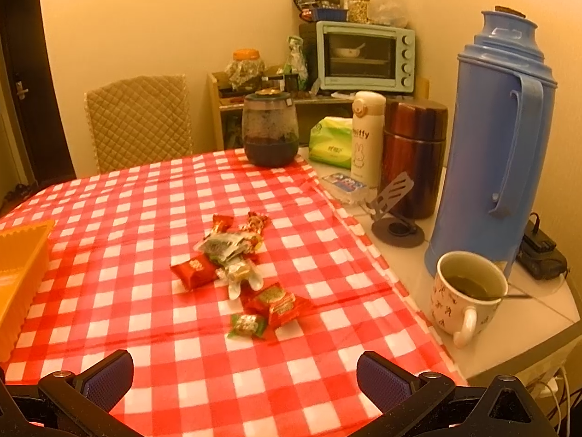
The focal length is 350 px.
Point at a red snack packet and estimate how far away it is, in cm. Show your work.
Pixel: (198, 271)
Edges: (190, 259), (201, 285)
Span in pixels = √((201 - 190)² + (285 - 259)²) = 28 px
Actual span ≈ 3.7 cm
Distance = focal length · actual span / span in pixels = 350 · 3.7 / 28 = 46.2 cm
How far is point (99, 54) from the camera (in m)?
1.256
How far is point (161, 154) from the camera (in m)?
1.366
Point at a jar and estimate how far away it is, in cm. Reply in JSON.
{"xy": [269, 115], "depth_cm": 67.8}
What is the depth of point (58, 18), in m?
1.100
